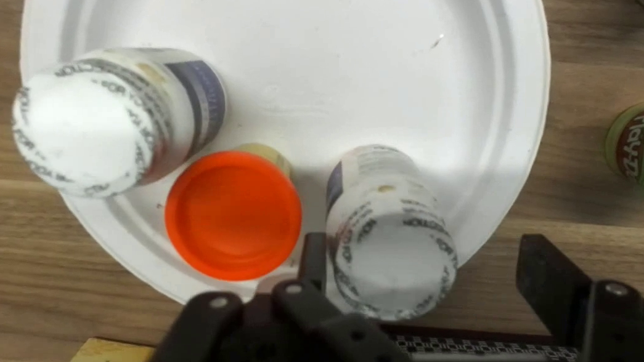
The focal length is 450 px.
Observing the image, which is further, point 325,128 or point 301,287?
point 325,128

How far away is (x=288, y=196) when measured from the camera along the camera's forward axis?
17.0cm

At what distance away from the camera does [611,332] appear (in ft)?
0.30

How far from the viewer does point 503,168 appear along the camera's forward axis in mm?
200

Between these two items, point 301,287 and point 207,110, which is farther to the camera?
point 207,110

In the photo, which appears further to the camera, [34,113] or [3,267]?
[3,267]

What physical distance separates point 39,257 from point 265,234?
0.457ft

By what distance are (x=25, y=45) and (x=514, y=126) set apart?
0.677ft

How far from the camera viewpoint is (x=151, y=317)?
9.71 inches

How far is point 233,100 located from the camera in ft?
0.70

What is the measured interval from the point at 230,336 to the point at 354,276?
0.159 ft

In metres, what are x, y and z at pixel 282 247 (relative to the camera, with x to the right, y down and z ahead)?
(-0.015, 0.026, 0.175)

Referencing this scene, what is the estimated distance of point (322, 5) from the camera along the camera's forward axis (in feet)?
0.65

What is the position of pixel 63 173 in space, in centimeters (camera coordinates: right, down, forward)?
(-7.5, -0.2, 13.5)

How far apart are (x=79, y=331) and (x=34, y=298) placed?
0.03 m

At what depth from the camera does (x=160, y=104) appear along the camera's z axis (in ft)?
0.46

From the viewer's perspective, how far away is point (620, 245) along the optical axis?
0.754 ft

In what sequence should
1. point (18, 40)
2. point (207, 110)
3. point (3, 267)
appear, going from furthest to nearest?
point (3, 267)
point (18, 40)
point (207, 110)

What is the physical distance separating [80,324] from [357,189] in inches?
7.27

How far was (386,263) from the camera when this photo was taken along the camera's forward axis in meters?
0.14

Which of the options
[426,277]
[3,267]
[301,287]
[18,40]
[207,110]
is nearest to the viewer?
[301,287]

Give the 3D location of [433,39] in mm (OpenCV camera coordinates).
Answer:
(50, -63, 201)

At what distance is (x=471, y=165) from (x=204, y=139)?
0.12 m
